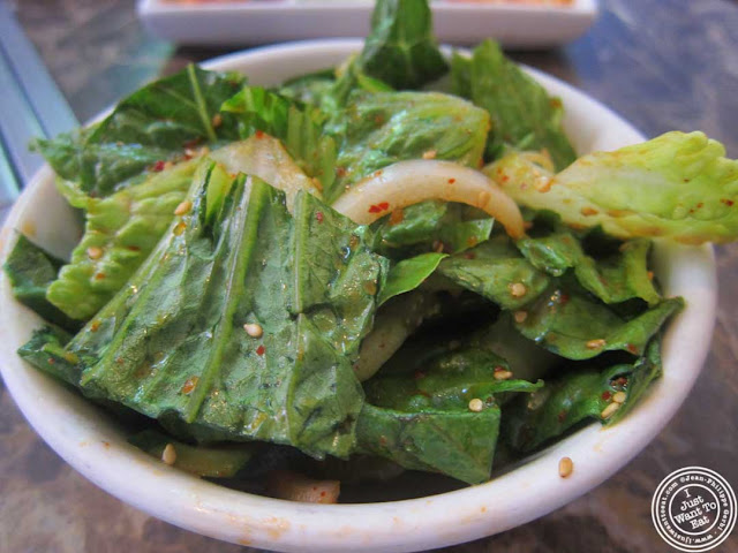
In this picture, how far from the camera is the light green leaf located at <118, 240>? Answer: 16cm
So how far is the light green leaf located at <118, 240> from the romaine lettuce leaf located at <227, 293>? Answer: 3cm
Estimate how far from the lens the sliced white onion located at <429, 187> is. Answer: 16cm
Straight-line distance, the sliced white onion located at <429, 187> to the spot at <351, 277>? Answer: 3cm
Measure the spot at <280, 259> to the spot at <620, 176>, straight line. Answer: 6cm
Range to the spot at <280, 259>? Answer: 15cm
